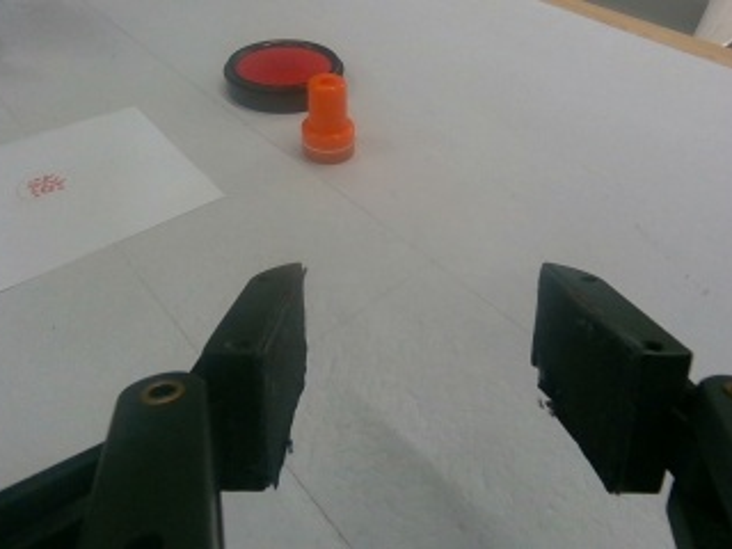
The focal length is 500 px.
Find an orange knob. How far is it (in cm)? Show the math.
Position in the image: (328, 126)
Edges: (328, 74), (328, 163)
Size in the image = 163 - 74 = 89 px
Actual size ≈ 4.0 cm
Depth = focal length * actual size / size in the image = 500 * 4.0 / 89 = 22.5 cm
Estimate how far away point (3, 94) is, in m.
0.28
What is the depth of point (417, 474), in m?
0.14
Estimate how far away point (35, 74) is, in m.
0.30
